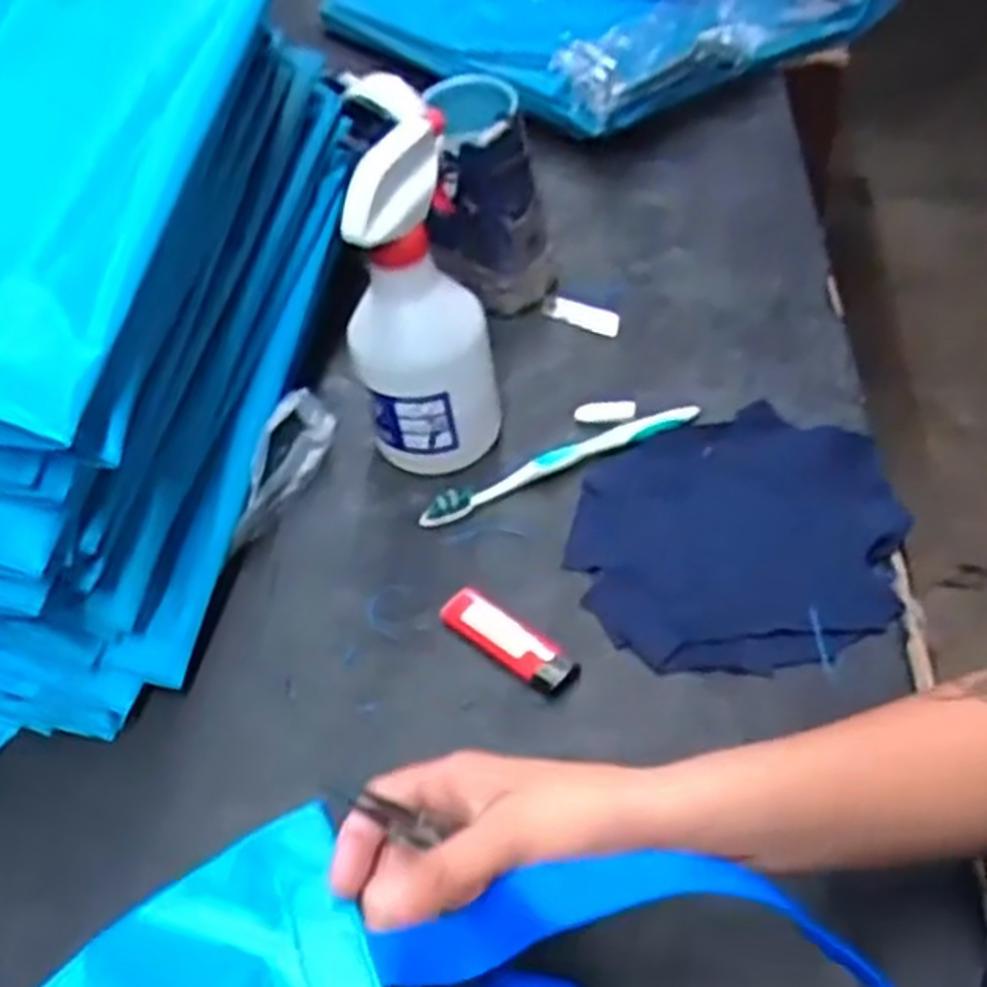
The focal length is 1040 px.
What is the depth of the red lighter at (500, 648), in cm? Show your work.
Opposite edges: (447, 601), (569, 684)
True span across the view ≈ 7.7 cm
Apparent span = √((569 − 447)² + (684 − 601)²) = 148 px
Distance from the camera = focal length × true span / apparent span = 1040 × 7.7 / 148 = 54.1 cm
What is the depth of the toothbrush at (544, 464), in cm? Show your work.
Opposite edges: (418, 524), (697, 406)
True span across the view ≈ 17.9 cm
Apparent span = √((697 − 418)² + (524 − 406)²) = 303 px
Distance from the camera = focal length × true span / apparent span = 1040 × 17.9 / 303 = 61.4 cm
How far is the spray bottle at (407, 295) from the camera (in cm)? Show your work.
Opposite edges: (360, 77), (448, 474)
True span across the view ≈ 22.8 cm
Apparent span = √((448 − 360)² + (474 − 77)²) = 407 px
Distance from the camera = focal length × true span / apparent span = 1040 × 22.8 / 407 = 58.3 cm
